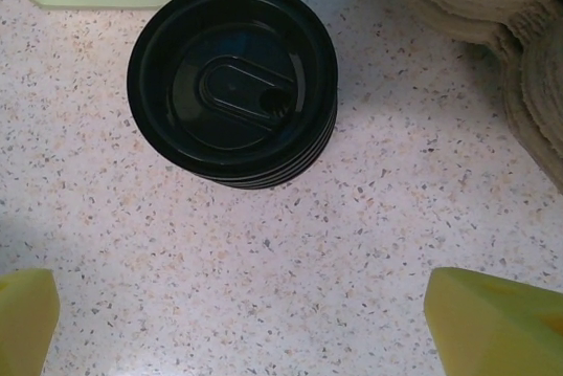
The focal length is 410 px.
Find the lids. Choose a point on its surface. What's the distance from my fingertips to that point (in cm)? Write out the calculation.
Where the fingertips would meet: at (239, 288), depth ≈ 9.3 cm
Lids: at (232, 82), depth ≈ 19.8 cm
Ahead = object depth - fingertip depth = 19.8 - 9.3 = 10.5 cm
Right of the fingertips ≈ -0.2 cm
Down from the fingertips ≈ -6.1 cm
Straight-line distance = sqrt(ahead^2 + right^2 + down^2) = sqrt(10.5^2 + (-0.2)^2 + (-6.1)^2) = 12.1 cm
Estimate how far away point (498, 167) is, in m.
0.21
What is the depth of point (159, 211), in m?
0.24
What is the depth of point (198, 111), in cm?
19.7
